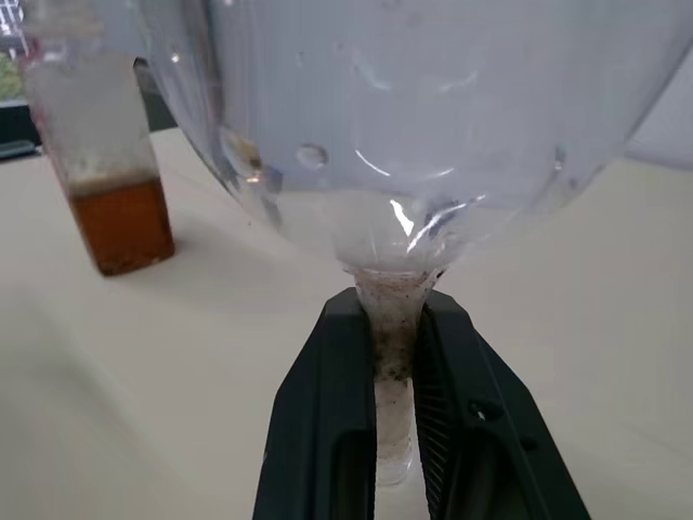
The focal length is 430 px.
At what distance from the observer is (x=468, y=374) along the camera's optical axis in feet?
0.220

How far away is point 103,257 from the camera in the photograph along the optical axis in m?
0.294

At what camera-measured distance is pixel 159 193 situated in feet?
1.007

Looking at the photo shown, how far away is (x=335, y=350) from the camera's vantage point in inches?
2.81

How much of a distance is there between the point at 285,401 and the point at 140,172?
0.272m

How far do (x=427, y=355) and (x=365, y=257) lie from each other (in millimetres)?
22

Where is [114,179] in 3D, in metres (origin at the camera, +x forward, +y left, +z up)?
(0.278, 0.149, 0.053)

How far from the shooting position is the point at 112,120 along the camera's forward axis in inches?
10.43

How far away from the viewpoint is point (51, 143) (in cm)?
24.6

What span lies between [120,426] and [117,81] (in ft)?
0.664

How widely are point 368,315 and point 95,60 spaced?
258mm

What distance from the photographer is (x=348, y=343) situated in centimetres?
7.3

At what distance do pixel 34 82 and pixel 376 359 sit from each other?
253 millimetres

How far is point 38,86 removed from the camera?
0.751 ft

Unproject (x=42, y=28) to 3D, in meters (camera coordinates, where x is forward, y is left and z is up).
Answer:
(0.223, 0.158, 0.123)

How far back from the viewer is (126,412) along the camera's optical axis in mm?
206

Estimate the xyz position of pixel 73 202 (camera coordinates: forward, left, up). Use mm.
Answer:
(270, 171, 37)
